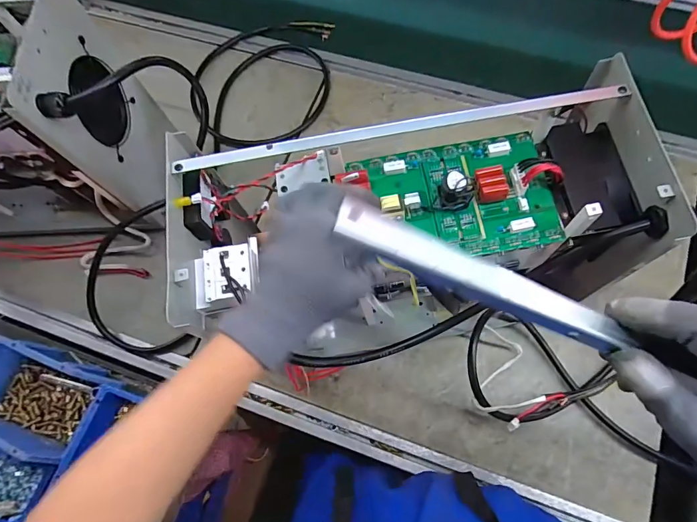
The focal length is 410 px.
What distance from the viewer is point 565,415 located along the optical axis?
55.1 cm

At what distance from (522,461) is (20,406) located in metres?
0.73

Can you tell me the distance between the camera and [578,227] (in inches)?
14.43

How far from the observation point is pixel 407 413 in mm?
589

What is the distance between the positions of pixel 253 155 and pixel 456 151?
21.0cm

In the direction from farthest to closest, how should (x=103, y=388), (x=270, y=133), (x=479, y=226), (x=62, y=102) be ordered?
1. (x=270, y=133)
2. (x=103, y=388)
3. (x=62, y=102)
4. (x=479, y=226)

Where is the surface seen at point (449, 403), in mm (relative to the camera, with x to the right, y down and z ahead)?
(154, 215, 585)

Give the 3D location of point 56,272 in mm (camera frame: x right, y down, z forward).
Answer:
(-520, 24, 773)

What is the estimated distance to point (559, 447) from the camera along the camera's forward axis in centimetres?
54.0

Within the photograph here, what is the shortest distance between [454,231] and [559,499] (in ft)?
1.38

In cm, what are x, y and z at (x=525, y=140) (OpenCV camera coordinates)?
(19.2, -12.9, 43.2)

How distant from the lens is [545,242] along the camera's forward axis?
1.281 feet

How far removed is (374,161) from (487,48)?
575mm

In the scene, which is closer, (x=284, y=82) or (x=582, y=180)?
(x=582, y=180)

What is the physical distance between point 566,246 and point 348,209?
12.23 inches

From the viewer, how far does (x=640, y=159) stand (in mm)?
382

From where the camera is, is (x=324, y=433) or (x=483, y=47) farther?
(x=483, y=47)

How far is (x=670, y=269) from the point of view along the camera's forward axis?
610 millimetres

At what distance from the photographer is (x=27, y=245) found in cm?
77.0

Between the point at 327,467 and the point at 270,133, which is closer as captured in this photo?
the point at 327,467

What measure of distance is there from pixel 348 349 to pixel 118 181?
41.6 cm

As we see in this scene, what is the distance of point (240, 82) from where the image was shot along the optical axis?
0.85 metres

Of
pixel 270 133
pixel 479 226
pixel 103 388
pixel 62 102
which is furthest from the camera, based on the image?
pixel 270 133
